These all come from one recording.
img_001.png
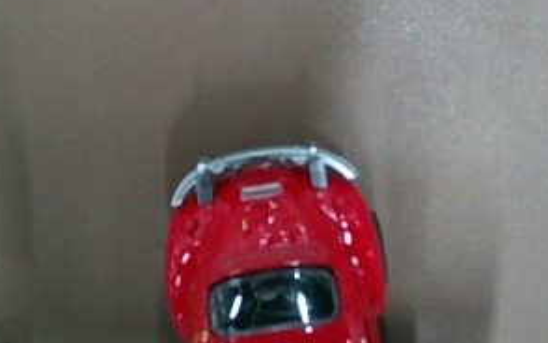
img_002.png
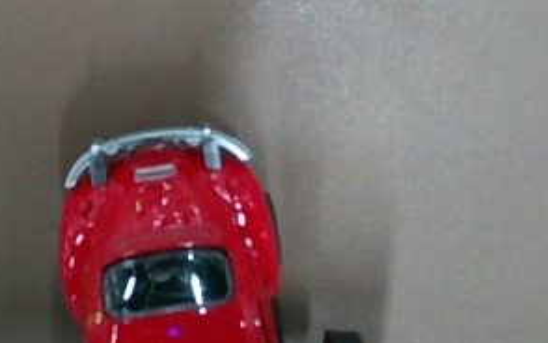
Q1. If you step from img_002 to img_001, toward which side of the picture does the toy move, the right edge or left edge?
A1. right edge

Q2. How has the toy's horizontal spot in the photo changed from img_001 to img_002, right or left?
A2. left

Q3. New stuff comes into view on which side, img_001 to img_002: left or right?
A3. right

